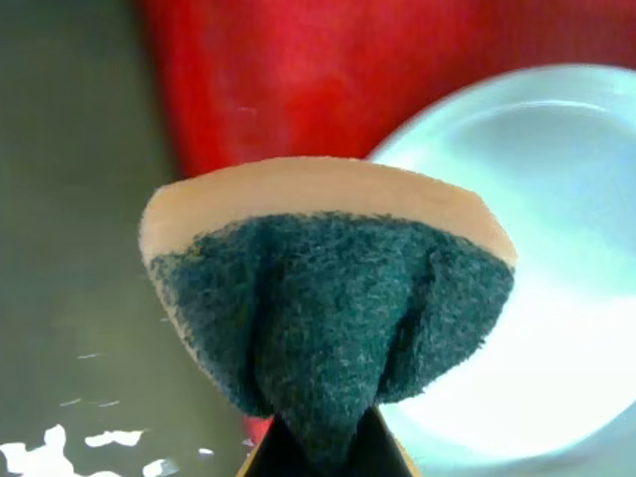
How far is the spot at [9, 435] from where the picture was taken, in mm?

Estimated at 213 mm.

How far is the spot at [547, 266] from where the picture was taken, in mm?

Estimated at 195 mm.

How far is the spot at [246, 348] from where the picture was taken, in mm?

Estimated at 73 mm.

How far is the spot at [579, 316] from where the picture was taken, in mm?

Estimated at 200 mm.

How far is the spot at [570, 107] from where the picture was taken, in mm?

Estimated at 179 mm.

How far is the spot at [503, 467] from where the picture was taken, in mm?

Estimated at 220 mm.

